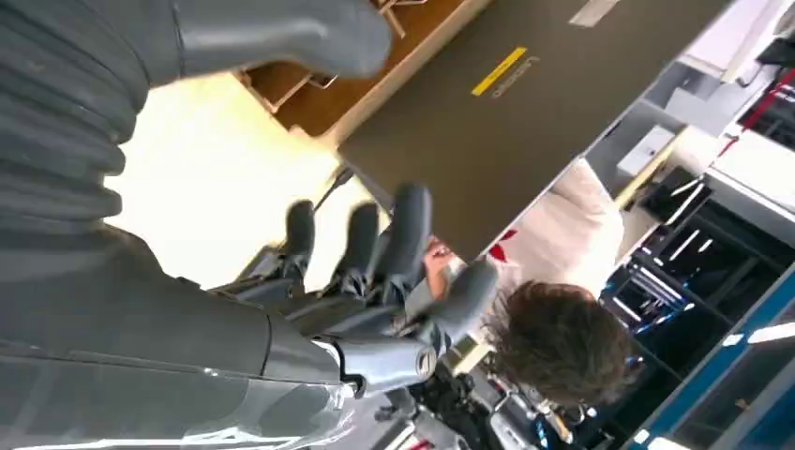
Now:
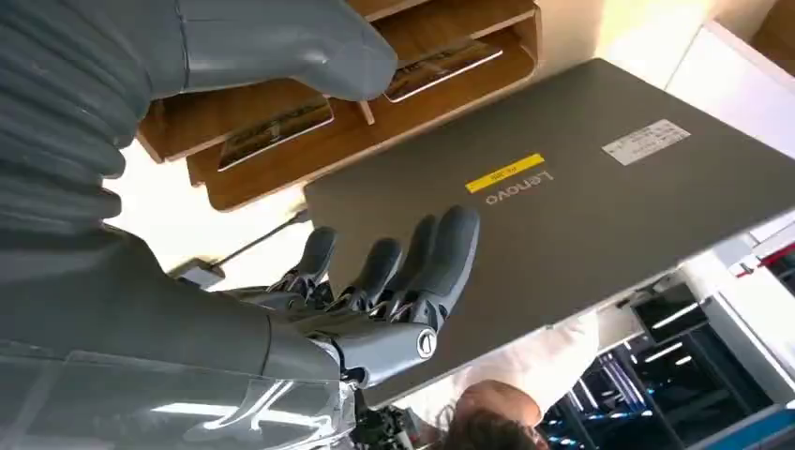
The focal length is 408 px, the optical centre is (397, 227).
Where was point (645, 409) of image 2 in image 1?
[685, 303]
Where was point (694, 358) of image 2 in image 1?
[714, 239]
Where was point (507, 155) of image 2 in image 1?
[494, 58]
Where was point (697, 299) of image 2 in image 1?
[696, 178]
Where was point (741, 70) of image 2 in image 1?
out of view
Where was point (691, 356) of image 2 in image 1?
[711, 238]
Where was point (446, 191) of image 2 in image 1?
[457, 103]
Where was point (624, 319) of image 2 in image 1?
[635, 221]
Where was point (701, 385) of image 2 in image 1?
[729, 263]
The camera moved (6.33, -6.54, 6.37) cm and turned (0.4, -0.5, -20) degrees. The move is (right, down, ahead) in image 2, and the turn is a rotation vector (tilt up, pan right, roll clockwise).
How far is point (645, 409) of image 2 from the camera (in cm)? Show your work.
Match in image 1: (685, 303)
Lens distortion: small
Corrected for the turn = (685, 303) rotated by (-0.4, 0.5, 20) degrees = (647, 402)
Shift in y = 402 - 409 = -7 px, too small to triangulate
Depth ≈ 484.0 cm
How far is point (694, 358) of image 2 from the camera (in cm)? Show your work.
Match in image 1: (714, 239)
Lens distortion: small
Corrected for the turn = (714, 239) rotated by (-0.4, 0.5, 20) degrees = (696, 351)
Shift in y = 351 - 358 = -7 px, too small to triangulate
Depth ≈ 488.2 cm
